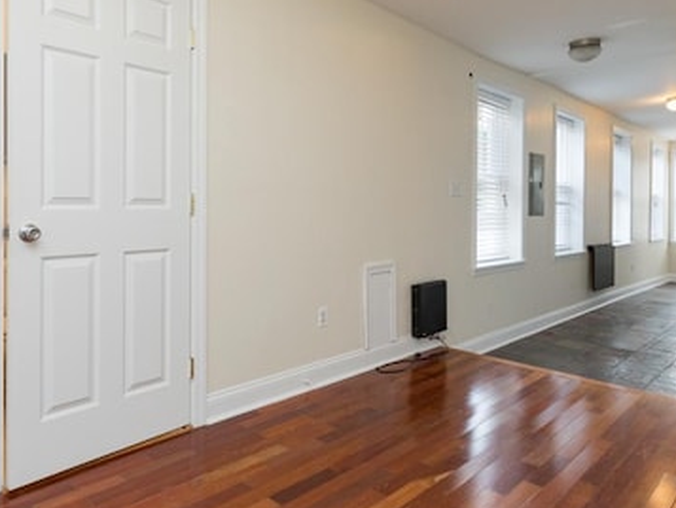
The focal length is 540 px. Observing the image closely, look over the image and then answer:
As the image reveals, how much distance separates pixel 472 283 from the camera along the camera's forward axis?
4.73m

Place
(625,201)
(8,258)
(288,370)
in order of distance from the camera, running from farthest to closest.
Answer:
(625,201) → (288,370) → (8,258)

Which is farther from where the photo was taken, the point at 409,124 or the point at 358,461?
the point at 409,124

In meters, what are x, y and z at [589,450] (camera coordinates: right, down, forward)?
(1.15, 0.88, 2.54)

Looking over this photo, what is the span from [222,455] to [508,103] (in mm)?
4280

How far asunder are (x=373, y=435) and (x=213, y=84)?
1901 mm

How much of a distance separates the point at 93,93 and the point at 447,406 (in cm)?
238

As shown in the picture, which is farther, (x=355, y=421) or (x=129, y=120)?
(x=355, y=421)

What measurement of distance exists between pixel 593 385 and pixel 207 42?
3022 mm

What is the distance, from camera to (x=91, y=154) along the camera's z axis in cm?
225

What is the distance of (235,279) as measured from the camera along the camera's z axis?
9.43 ft

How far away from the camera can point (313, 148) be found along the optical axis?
323 cm

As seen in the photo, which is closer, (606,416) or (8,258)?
(8,258)

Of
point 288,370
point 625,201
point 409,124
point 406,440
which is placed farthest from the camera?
point 625,201

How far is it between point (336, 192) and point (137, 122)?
137 cm

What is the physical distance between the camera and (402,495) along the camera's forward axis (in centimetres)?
214

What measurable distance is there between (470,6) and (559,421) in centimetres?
266

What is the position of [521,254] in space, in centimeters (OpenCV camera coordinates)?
(183, -1, 540)

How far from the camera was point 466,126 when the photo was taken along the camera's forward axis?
456 cm

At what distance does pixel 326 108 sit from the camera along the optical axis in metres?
3.29

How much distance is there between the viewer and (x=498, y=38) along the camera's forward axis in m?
4.22

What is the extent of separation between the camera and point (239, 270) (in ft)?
9.47

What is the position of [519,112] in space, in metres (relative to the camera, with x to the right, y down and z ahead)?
(1.83, -1.43, 5.30)
